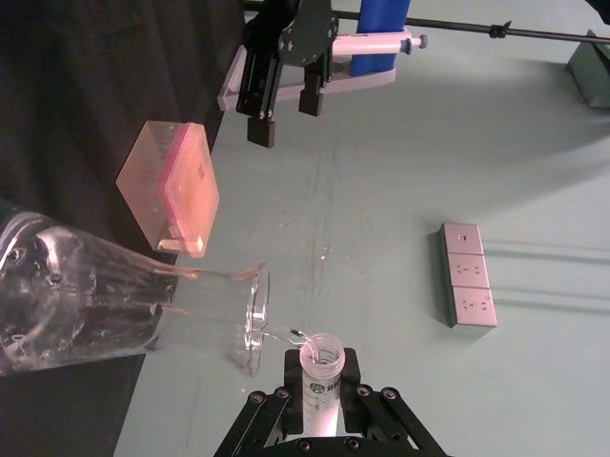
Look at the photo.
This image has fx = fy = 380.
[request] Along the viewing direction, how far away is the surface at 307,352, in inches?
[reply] Roughly 5.8 in.
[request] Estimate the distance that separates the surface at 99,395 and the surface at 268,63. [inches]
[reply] I'd say 12.2 in.
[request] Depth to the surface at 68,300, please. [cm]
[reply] I'd say 13.5 cm.
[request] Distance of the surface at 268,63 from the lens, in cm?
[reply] About 22.9 cm from the camera.
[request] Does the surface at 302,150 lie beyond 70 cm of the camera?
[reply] Yes.
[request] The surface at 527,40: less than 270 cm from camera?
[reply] Yes.
